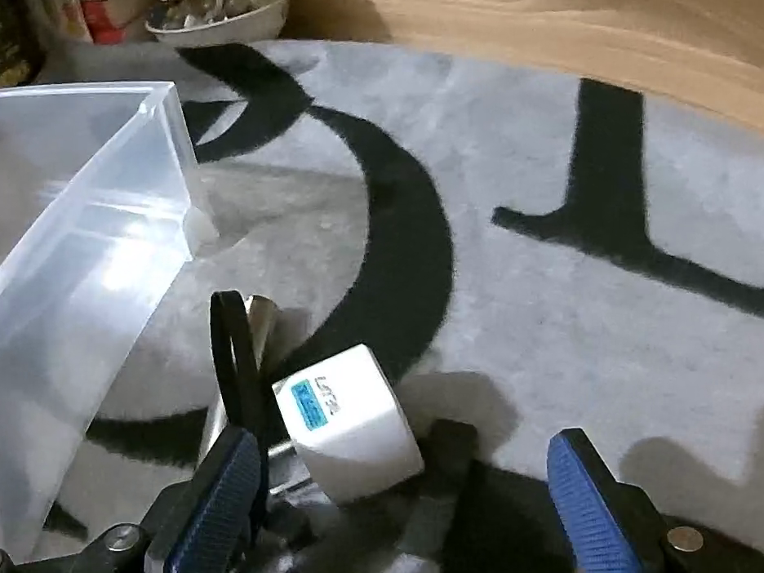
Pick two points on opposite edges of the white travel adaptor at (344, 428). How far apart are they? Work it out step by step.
Real size ≈ 2.9 cm
Endpoints: (297, 451), (398, 403)
Size in pixels = √((398 - 297)² + (451 - 403)²) = 112 px
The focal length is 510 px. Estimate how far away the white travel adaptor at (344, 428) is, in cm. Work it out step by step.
Distance = focal length · real size / size in pixels = 510 · 2.9 / 112 = 13.2 cm
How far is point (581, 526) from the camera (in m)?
0.09
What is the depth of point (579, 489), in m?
0.09
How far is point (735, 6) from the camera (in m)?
0.24
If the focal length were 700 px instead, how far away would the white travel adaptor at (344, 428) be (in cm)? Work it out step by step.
Distance = focal length · real size / size in pixels = 700 · 2.9 / 112 = 18.1 cm
